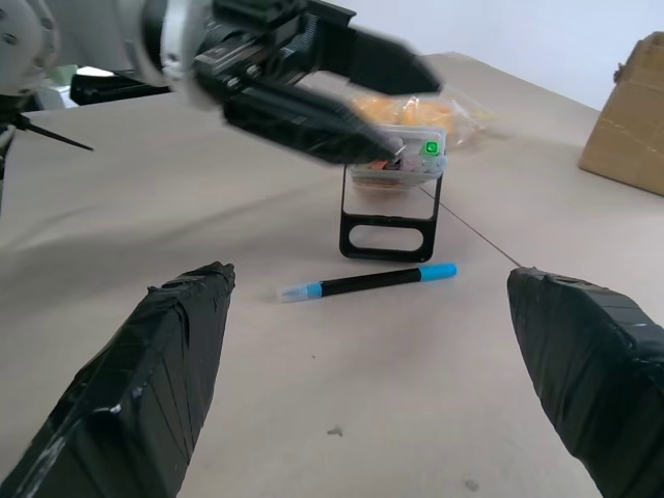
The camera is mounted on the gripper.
Euclidean distance the blue-tipped pen @ (x=367, y=282) to point (x=289, y=87) ... 18.5cm.
closest to lens, the blue-tipped pen @ (x=367, y=282) or point (x=174, y=440) ... Point (x=174, y=440).
point (x=289, y=87) depth value ... 16.4cm.
point (x=201, y=36) distance to camera ... 17.6cm.
point (x=206, y=56) distance to camera ... 16.7cm.
range to point (x=626, y=479) ... 6.3cm.
d_depth(point (x=279, y=18), point (x=195, y=424)) ... 10.6cm.
